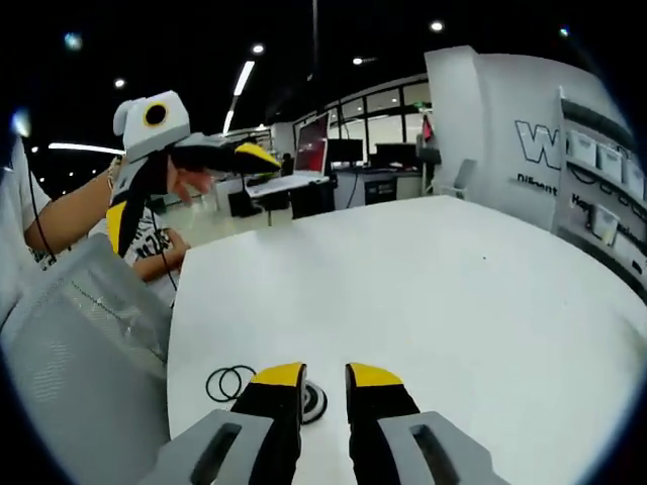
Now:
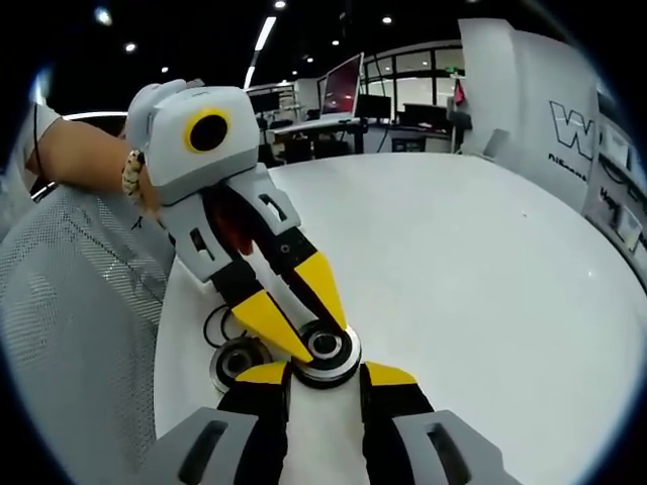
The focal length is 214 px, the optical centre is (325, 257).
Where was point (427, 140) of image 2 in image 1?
[398, 181]
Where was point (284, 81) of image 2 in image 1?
[261, 125]
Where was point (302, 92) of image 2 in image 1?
[279, 136]
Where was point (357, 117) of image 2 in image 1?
[326, 176]
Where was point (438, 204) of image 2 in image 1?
[398, 262]
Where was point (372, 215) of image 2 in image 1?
[337, 282]
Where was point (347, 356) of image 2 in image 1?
[313, 402]
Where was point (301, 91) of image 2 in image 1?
[278, 135]
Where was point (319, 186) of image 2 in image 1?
[293, 252]
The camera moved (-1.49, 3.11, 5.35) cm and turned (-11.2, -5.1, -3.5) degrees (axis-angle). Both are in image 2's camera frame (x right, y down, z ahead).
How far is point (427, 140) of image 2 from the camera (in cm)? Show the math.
Match in image 1: (398, 181)
Lens distortion: too large to triangulate
Estimated depth ≈ 162.9 cm
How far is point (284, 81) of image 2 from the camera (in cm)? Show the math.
Match in image 1: (261, 125)
Lens distortion: too large to triangulate
Estimated depth ≈ 331.7 cm
